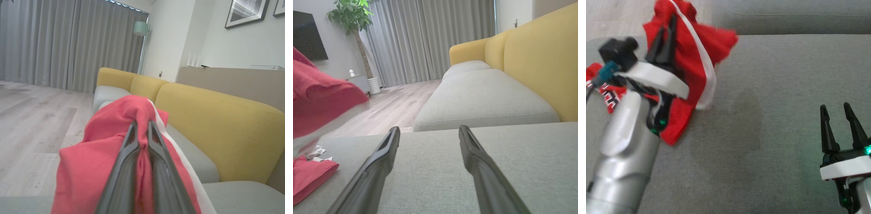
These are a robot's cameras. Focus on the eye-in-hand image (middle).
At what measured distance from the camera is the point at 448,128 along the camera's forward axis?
0.573 metres

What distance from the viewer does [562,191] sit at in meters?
0.189

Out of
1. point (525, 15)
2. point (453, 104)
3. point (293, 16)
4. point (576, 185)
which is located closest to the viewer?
point (576, 185)

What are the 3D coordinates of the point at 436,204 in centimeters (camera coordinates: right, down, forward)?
(0.1, 13.7, 19.5)

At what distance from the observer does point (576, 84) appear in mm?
476

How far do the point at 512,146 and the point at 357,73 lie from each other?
357.7 cm

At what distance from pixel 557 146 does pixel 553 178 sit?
9.4 centimetres

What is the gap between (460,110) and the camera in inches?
23.83

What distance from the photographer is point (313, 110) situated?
0.659 feet

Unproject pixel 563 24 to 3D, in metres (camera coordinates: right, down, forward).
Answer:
(0.455, -0.292, 0.543)

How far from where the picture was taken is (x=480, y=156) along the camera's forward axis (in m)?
0.077

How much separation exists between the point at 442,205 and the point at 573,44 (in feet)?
2.013

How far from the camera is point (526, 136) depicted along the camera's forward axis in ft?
1.071

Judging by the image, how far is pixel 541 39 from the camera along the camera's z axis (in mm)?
689

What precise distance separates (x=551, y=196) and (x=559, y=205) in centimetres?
1.2

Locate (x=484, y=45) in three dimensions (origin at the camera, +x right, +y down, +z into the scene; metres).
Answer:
(0.795, -1.004, 2.514)

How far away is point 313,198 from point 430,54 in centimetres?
364.5

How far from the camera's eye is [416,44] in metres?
3.578

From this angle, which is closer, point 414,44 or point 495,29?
point 495,29

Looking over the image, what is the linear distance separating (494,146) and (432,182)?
0.153 metres

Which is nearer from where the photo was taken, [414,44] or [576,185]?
[576,185]

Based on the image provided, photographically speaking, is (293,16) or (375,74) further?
(375,74)

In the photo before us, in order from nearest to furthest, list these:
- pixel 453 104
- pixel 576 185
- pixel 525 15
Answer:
pixel 576 185 → pixel 453 104 → pixel 525 15
